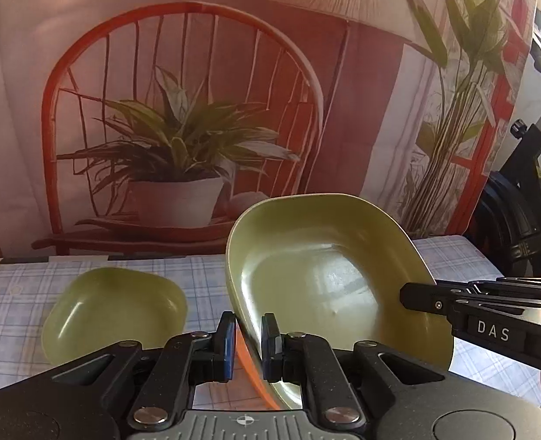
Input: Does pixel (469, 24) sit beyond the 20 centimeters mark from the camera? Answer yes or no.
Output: Yes
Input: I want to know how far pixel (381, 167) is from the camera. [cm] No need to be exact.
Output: 55 centimeters
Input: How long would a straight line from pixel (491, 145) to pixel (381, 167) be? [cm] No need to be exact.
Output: 31 centimeters
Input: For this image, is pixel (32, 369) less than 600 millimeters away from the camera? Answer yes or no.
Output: Yes
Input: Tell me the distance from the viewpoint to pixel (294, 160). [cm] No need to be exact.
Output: 49 centimeters
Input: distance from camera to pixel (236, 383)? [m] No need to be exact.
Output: 0.27 meters
